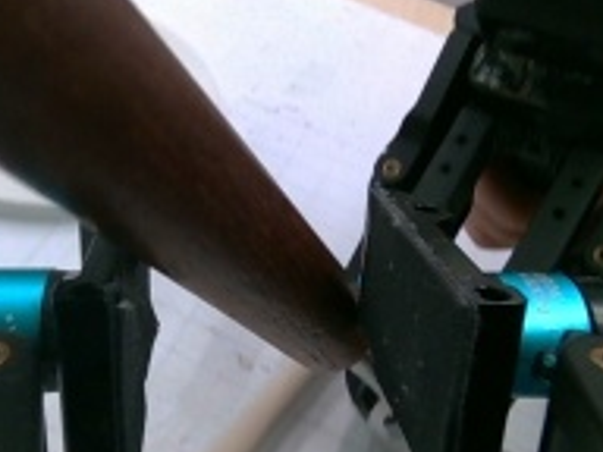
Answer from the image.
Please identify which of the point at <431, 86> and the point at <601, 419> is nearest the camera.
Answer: the point at <601, 419>
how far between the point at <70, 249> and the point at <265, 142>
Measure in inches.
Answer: 5.9 inches
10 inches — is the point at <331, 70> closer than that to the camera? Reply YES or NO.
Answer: NO
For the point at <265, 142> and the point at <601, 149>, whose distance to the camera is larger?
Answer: the point at <265, 142>
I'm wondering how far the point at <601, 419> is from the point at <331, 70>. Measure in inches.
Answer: 17.8 inches
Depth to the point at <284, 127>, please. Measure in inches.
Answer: 17.1 inches
